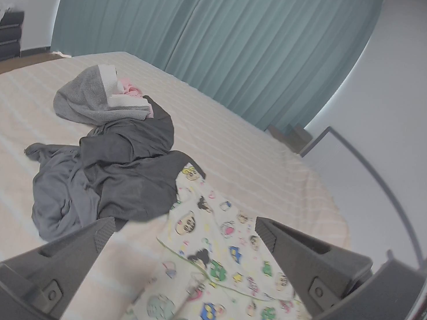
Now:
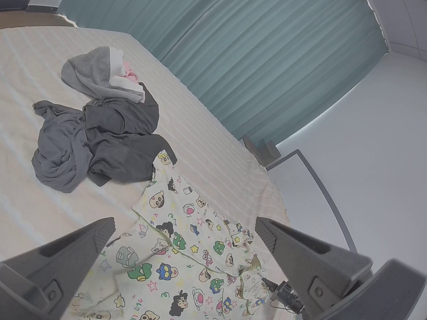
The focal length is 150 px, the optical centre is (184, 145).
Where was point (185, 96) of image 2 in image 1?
[198, 99]
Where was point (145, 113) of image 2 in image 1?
[156, 129]
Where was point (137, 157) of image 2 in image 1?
[156, 186]
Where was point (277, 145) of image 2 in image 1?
[306, 127]
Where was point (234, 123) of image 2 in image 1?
[255, 115]
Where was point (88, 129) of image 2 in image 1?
[86, 167]
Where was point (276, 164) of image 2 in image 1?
[310, 148]
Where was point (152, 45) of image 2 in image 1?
[151, 56]
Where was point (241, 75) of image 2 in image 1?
[250, 62]
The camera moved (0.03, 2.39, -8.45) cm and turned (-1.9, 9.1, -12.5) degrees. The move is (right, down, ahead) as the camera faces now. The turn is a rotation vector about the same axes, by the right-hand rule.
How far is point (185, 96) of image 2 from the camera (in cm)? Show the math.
In image 1: (198, 99)
Lens distortion: small
Corrected for the turn = (198, 99) rotated by (1.9, -9.1, 12.5) degrees = (185, 95)
Shift in y = 95 − 96 = -1 px, too small to triangulate
Estimated depth ≈ 107.1 cm
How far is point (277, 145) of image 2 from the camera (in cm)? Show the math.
In image 1: (306, 127)
Lens distortion: too large to triangulate
Estimated depth ≈ 171.3 cm
